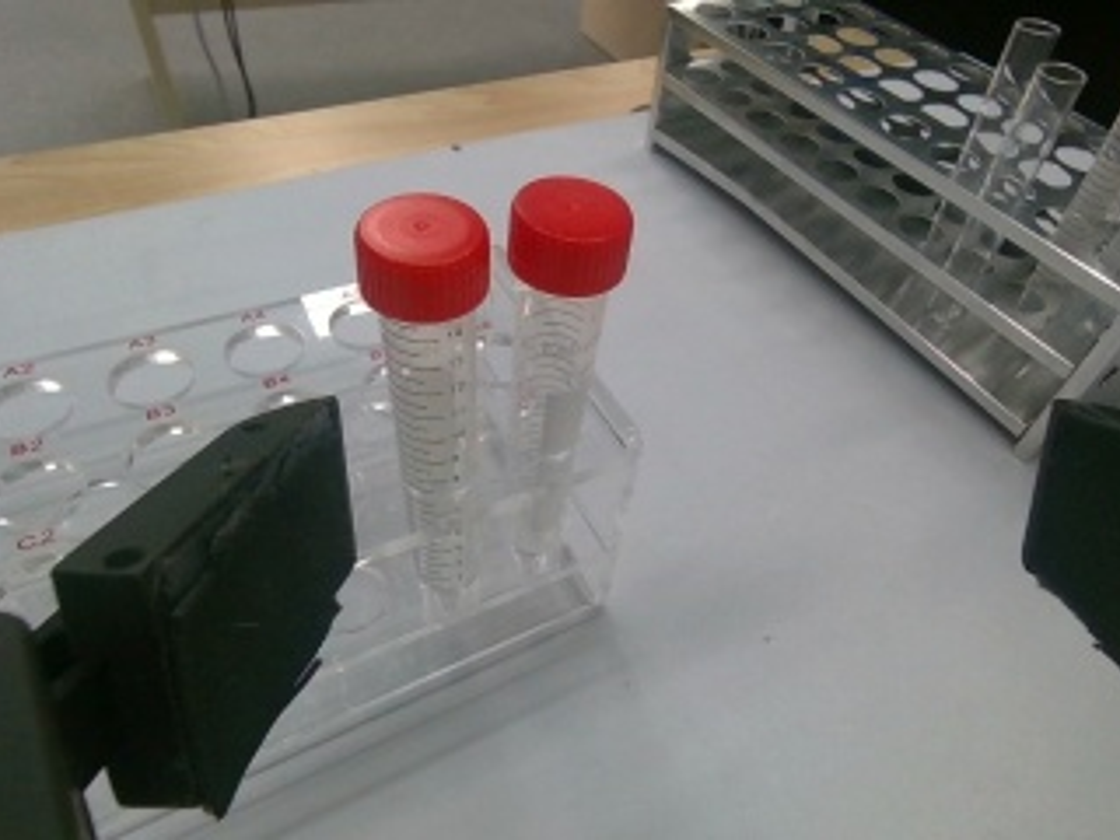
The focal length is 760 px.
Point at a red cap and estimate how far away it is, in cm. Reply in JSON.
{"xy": [421, 232], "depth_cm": 11.6}
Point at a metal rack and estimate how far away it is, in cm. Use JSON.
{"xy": [817, 103], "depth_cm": 30.0}
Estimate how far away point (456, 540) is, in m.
0.166
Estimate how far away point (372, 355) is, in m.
0.179
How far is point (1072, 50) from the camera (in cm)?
97.9
